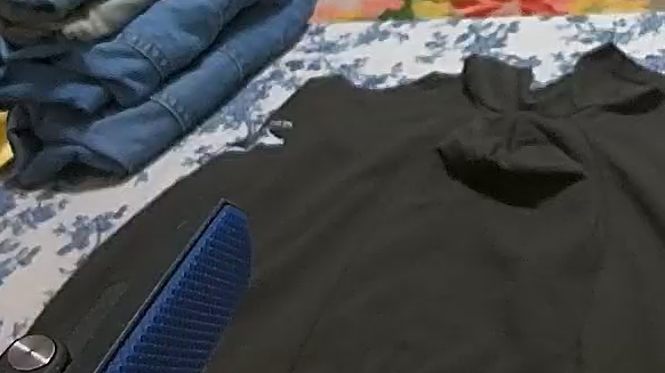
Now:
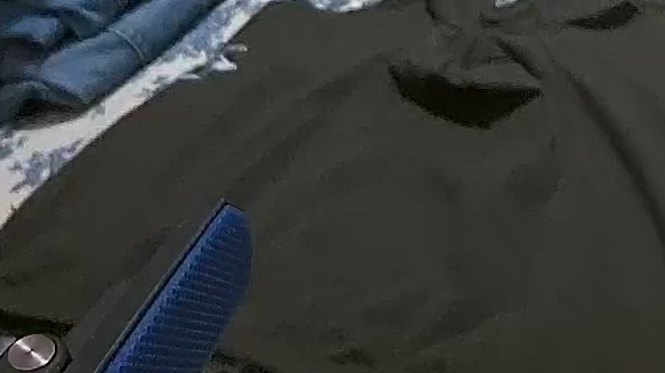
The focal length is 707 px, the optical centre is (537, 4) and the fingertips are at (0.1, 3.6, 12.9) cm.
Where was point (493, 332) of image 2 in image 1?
out of view
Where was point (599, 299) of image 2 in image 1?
[648, 361]
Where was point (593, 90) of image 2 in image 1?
[628, 171]
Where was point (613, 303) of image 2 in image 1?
[660, 365]
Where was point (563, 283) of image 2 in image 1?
[615, 348]
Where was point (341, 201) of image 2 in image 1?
[400, 274]
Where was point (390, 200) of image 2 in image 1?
[448, 274]
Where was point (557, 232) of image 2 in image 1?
[605, 301]
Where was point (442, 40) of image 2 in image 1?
[486, 123]
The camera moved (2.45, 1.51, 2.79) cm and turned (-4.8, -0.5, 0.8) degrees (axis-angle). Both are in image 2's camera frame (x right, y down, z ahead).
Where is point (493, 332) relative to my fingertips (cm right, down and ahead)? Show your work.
Match in image 1: out of view, so can't triangulate
Depth: about 20.1 cm
Right of the camera: about -1.4 cm
Down from the camera: about 10.2 cm
From the fingertips = (right, down, depth) - fingertips = (-1.4, 10.2, 20.1) - (0.1, 3.6, 12.9) = (-1.5, 6.6, 7.2) cm
Between the fingers? no
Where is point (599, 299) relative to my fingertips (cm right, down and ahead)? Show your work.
Match in image 1: (648, 361)
Lens distortion: too large to triangulate
Depth: about 21.1 cm
Right of the camera: about 2.0 cm
Down from the camera: about 9.4 cm
From the fingertips = (right, down, depth) - fingertips = (2.0, 9.4, 21.1) - (0.1, 3.6, 12.9) = (1.9, 5.8, 8.2) cm
Between the fingers? no
